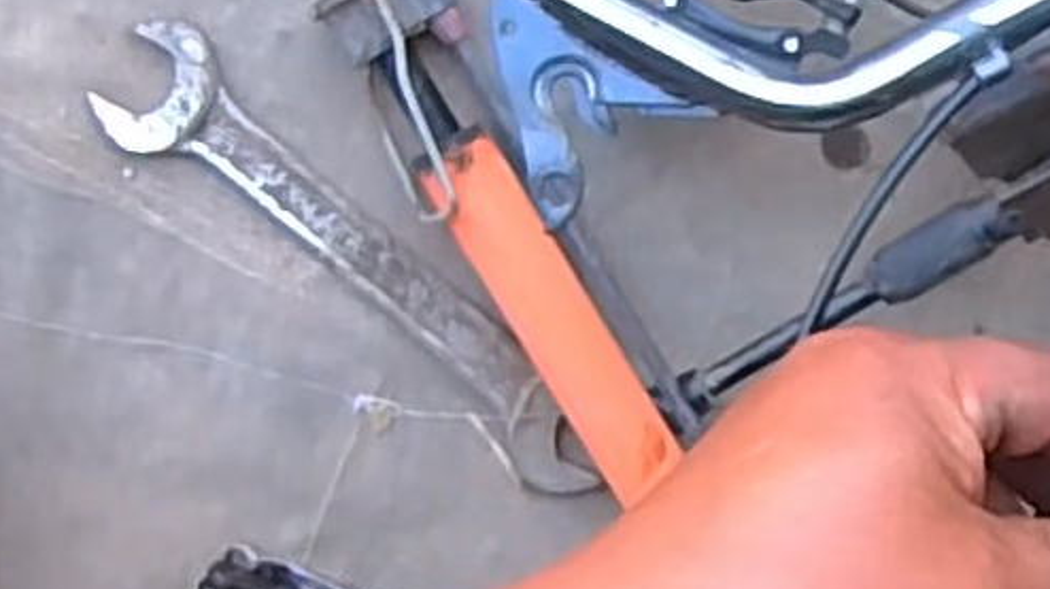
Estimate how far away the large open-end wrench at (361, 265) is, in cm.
61.6
